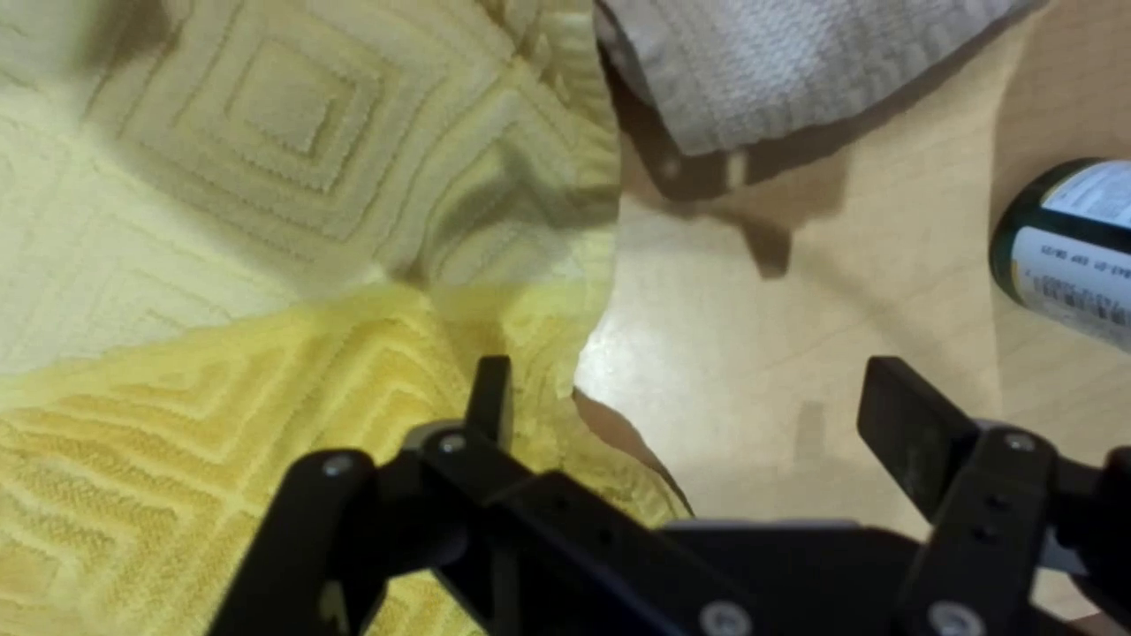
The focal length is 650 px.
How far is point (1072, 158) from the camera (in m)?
0.20
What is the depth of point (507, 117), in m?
0.16
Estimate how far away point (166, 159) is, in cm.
15.8
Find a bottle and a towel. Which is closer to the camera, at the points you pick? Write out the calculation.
Bottle: at (1062, 235), depth ≈ 18.0 cm
Towel: at (752, 69), depth ≈ 15.3 cm
Comparison: 15.3 < 18.0
Closer: towel
